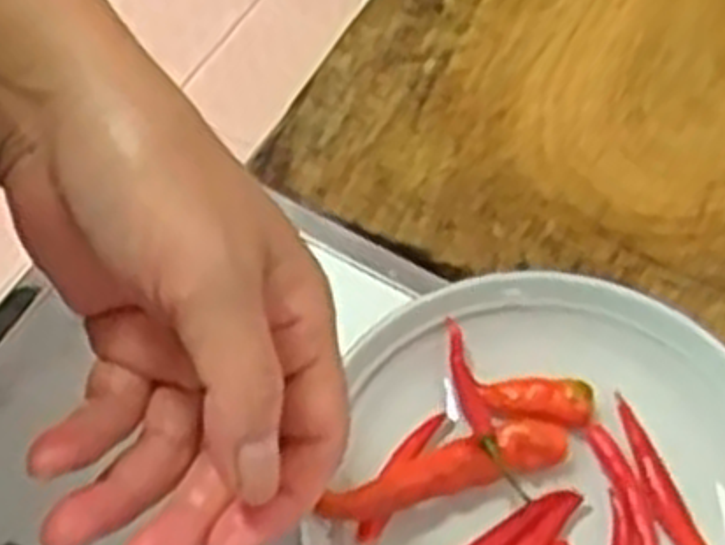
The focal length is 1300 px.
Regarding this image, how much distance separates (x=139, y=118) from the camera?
0.33m

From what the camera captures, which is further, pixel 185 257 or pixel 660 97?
pixel 660 97

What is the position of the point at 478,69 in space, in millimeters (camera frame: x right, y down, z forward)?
(60, -104, 662)

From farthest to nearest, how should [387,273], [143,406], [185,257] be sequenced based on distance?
[387,273] > [143,406] > [185,257]

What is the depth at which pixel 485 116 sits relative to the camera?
64.7cm

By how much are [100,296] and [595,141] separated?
35.8 cm

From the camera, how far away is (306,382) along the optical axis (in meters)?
0.35

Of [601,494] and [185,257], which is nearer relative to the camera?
[185,257]

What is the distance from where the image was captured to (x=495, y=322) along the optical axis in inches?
19.83

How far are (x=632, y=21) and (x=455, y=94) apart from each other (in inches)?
4.44

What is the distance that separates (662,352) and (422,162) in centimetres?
18.5

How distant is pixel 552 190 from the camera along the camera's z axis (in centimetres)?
63.2

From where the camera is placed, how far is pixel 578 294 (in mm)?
503

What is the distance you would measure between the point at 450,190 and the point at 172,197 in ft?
1.06

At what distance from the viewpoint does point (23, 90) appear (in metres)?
0.34

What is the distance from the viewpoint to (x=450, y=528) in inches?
18.45

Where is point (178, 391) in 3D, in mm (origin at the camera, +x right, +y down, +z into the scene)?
(-51, 33, 367)

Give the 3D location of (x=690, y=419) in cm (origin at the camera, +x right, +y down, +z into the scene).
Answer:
(12.2, 5.5, 48.5)

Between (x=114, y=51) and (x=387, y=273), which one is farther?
(x=387, y=273)

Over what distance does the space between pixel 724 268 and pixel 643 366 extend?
139 millimetres

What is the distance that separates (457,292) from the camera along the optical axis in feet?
1.66

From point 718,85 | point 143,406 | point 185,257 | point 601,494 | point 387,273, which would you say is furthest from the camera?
point 718,85

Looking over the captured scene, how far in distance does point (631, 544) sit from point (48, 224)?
0.24m
